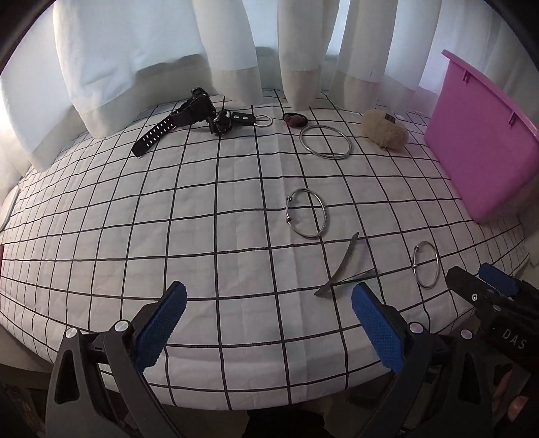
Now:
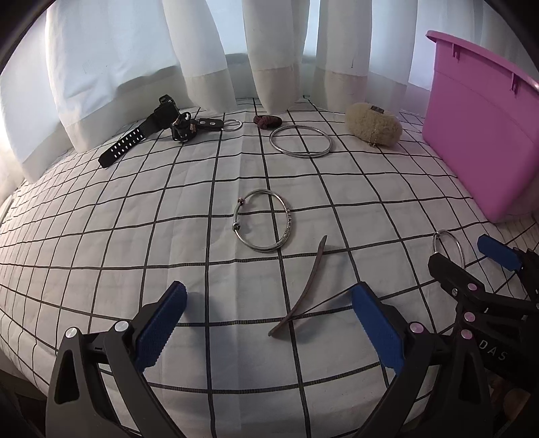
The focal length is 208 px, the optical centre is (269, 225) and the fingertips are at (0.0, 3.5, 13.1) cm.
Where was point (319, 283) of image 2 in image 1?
[349, 261]
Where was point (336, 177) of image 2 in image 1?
[355, 178]
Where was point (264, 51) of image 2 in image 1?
[295, 55]
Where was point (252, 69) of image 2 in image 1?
[281, 69]
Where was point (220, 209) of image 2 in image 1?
[272, 204]
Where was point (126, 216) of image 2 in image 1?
[182, 207]
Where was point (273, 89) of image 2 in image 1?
[299, 89]
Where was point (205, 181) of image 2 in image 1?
[254, 177]
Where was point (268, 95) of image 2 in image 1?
[295, 93]
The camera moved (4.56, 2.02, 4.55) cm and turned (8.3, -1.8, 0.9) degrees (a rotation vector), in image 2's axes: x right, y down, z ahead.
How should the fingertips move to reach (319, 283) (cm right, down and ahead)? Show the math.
Match in image 1: (349, 261)
Lens distortion: too large to triangulate
Depth by eye ≈ 11.7 cm
Right of the camera ≈ 3.0 cm
Down from the camera ≈ 3.4 cm
From the fingertips = (right, down, depth) - fingertips = (3.0, 3.4, 11.7) - (0.0, 3.5, 13.1) = (3.0, -0.1, -1.4) cm
Would closing now pinch that exact spot? maybe
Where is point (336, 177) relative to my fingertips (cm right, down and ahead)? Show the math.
Match in image 1: (355, 178)
Lens distortion: small
Without the rotation = (355, 178) rotated by (-8.3, 1.8, -0.9) degrees = (360, 207)
Shift in y = 207 - 177 = 30 px
Pixels from centre = 207 - 225 = -18 px
Depth = (focal length * move down - pixels from centre * move ahead) / shift = (208 * 2.02 - (-18) * 4.55) / 30 = (420.16 - (-81.9)) / 30 = 502.06 / 30 = 16.7 cm
Right of the camera ≈ 5.7 cm
Down from the camera ≈ -4.1 cm
From the fingertips = (right, down, depth) - fingertips = (5.7, -4.1, 16.7) - (0.0, 3.5, 13.1) = (5.7, -7.6, 3.6) cm
Would closing now pinch that exact spot? no
